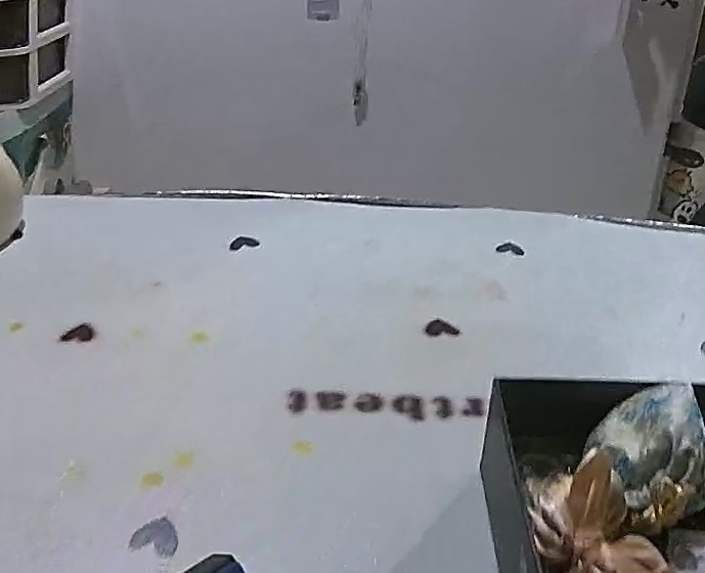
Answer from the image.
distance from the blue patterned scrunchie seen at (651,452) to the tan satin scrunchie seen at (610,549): 0.068 m
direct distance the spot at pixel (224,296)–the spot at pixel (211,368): 0.105 m
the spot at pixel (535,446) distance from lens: 0.444 m
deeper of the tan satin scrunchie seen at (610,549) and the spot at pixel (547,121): the spot at pixel (547,121)
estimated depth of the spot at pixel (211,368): 0.555 m
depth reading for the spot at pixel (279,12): 1.320 m
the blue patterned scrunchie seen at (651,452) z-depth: 0.367 m
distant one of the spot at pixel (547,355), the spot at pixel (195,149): the spot at pixel (195,149)
